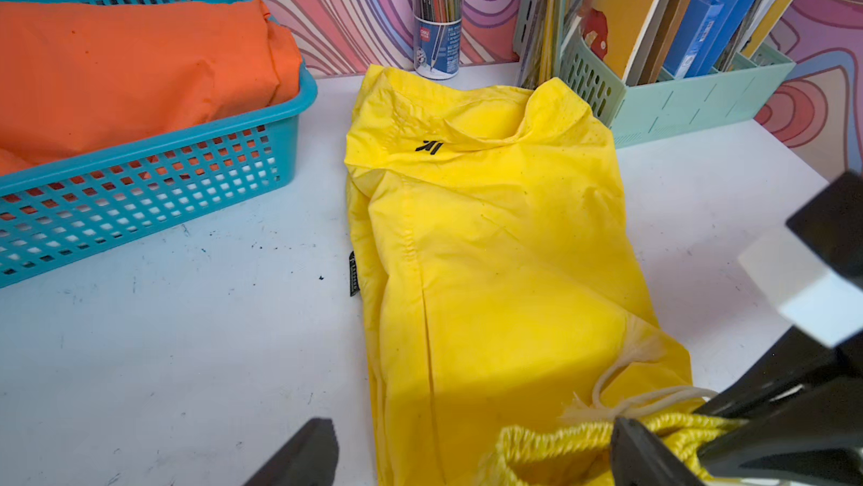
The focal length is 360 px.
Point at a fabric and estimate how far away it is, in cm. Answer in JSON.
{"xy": [507, 302], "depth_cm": 30.0}
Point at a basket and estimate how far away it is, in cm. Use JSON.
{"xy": [105, 192], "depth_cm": 26.5}
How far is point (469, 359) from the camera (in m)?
0.274
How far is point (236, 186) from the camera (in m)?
0.335
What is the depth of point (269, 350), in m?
0.283
